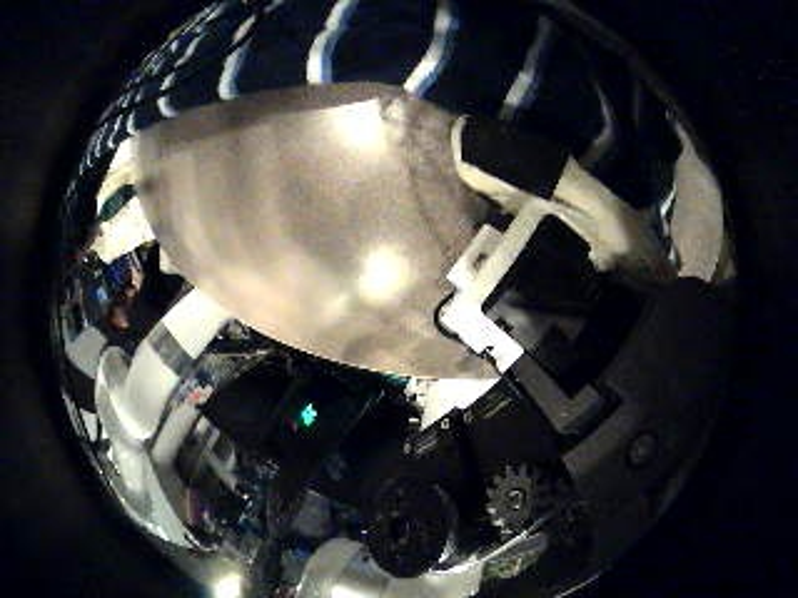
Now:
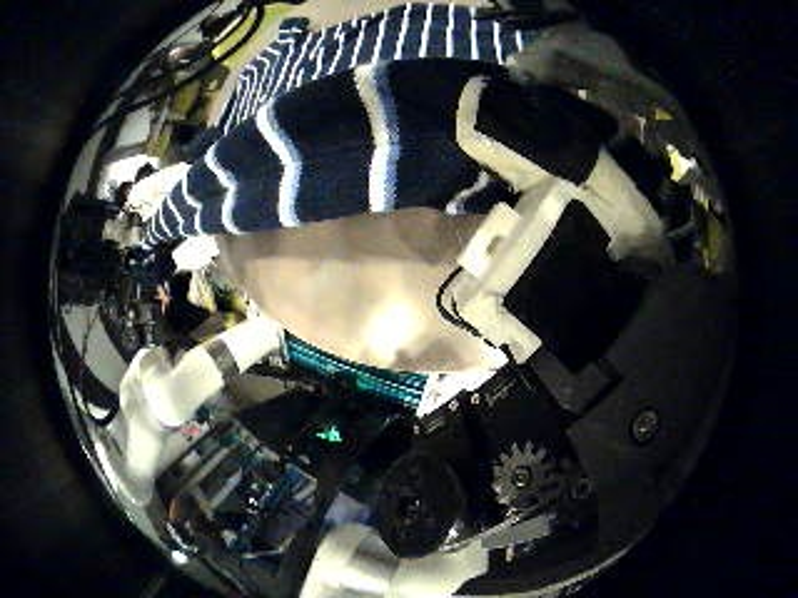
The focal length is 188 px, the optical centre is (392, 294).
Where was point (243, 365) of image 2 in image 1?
[194, 350]
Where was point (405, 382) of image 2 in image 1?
hidden
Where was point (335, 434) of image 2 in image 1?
[309, 416]
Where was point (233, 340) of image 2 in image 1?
[175, 322]
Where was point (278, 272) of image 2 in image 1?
[181, 229]
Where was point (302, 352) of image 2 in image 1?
hidden
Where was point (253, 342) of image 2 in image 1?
[197, 320]
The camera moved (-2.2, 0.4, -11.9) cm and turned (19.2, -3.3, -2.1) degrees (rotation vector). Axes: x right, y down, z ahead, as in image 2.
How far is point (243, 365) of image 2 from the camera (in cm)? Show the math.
In image 1: (194, 350)
Lens distortion: too large to triangulate
Depth ~ 30.1 cm
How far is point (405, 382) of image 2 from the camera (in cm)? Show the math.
In image 1: hidden, so can't triangulate
Depth ~ 32.7 cm
